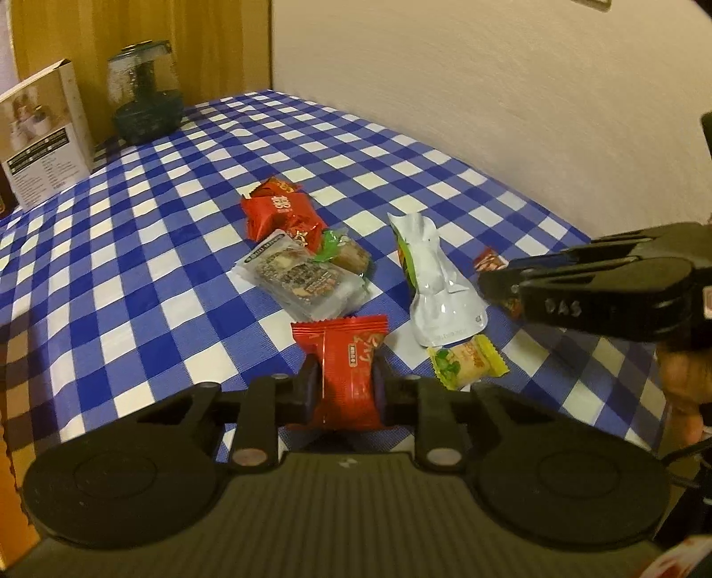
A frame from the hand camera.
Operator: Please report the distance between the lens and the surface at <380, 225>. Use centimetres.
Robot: 28.3 cm
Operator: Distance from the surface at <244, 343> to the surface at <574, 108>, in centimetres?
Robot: 36.4 cm
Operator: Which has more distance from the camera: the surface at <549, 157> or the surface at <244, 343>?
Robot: The surface at <549, 157>
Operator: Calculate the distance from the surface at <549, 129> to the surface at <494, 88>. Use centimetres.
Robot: 7.9 cm
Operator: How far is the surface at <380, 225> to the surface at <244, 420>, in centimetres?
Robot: 23.2 cm
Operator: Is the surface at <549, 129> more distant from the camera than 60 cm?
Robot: No
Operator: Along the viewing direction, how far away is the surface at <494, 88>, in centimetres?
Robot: 30.2 cm
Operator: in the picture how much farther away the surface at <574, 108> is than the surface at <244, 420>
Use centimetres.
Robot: 16.7 cm
